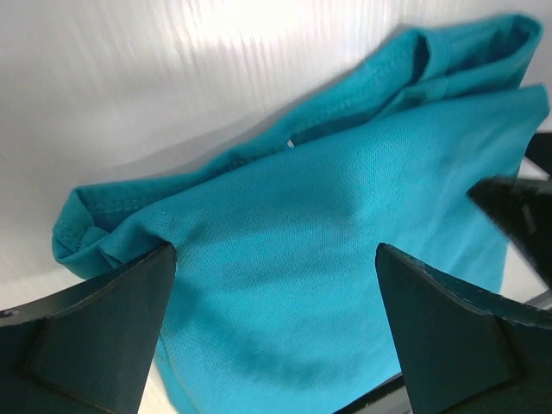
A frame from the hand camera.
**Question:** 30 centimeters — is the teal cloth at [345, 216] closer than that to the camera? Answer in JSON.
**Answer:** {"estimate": true}

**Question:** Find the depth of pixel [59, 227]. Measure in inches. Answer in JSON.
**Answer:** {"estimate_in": 5.0}

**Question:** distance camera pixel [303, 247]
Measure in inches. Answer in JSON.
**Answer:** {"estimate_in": 6.2}

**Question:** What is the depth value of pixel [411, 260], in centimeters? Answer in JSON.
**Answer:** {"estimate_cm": 12.2}

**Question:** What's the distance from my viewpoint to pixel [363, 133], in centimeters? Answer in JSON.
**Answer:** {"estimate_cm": 14.8}

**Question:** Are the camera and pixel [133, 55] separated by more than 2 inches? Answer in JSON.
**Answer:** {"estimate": true}

